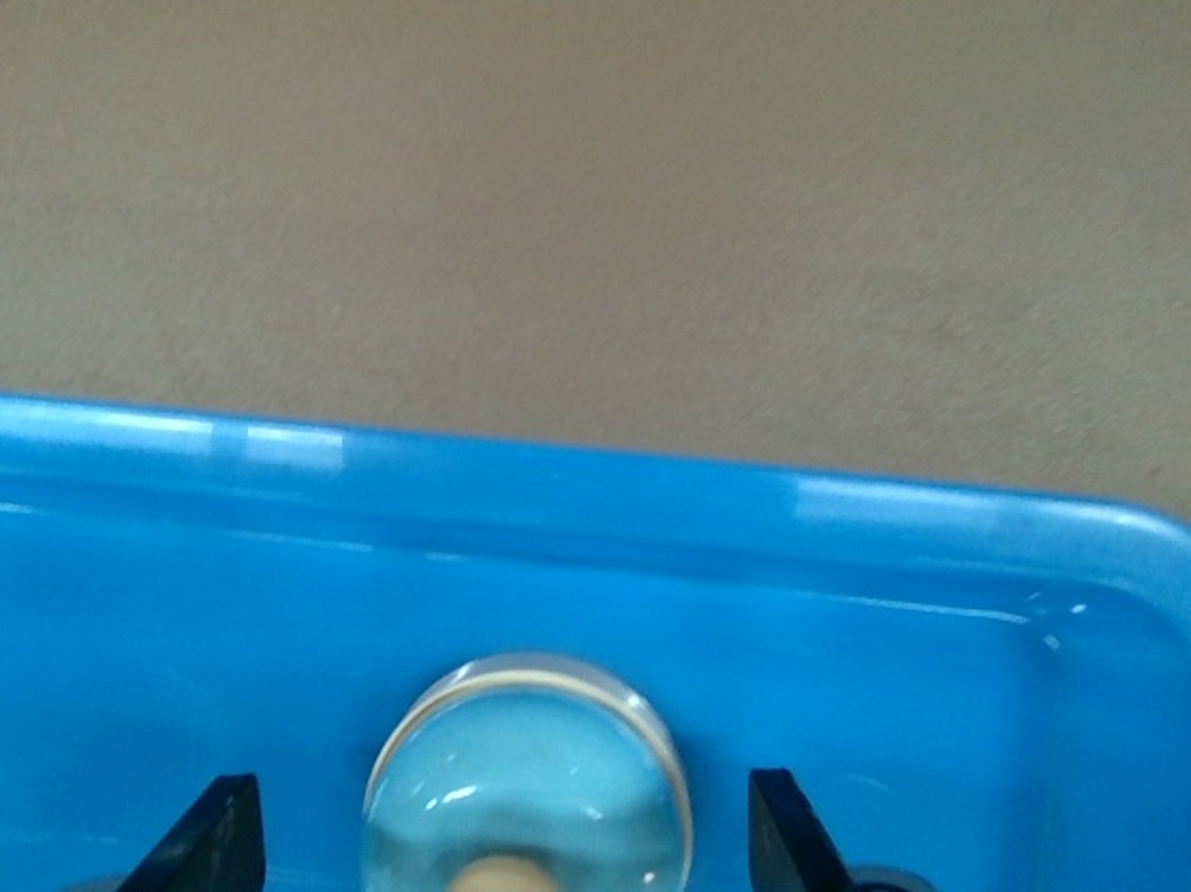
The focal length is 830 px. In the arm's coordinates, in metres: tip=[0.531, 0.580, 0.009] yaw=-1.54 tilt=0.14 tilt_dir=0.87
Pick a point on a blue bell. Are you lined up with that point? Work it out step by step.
Blue bell: pixel (529, 846)
Spot straight below the gripper: (504, 786)
Error right in the image: about 0.008 m
Error up in the image: about 0.002 m
Image right, in the arm's axes = (cos(yaw), sin(yaw)) = (cos(-1.54), sin(-1.54)) = (0.031, -1.000)
Image up, in the arm's axes = (-sin(yaw), cos(yaw)) = (1.000, 0.031)
Move = error right * image right + error up * image up = 0.008 * (0.031, -1.000) + 0.002 * (1.000, 0.031) = (0.002, -0.008) m
New position = tip + move = (0.531, 0.580) + (0.002, -0.008) = (0.533, 0.572) m
Length of the move = sqrt(0.002^2 + (-0.008)^2) = 0.008 m
Lined up (within 0.02 m)? 0.008 < 0.02, so yes
